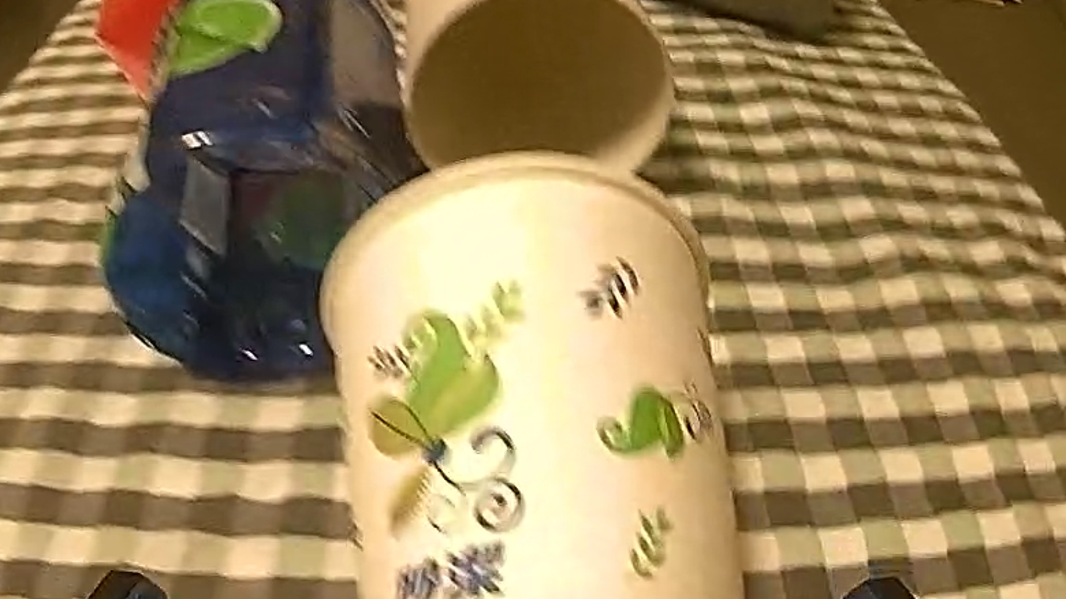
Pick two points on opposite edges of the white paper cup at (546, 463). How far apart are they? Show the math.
Actual size: about 5.4 cm
Edges: (349, 488), (721, 442)
Size in pixels = sqrt((721 - 349)^2 + (488 - 442)^2) = 375 px
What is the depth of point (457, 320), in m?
0.118
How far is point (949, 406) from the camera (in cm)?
18.8
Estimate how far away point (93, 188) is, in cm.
24.3
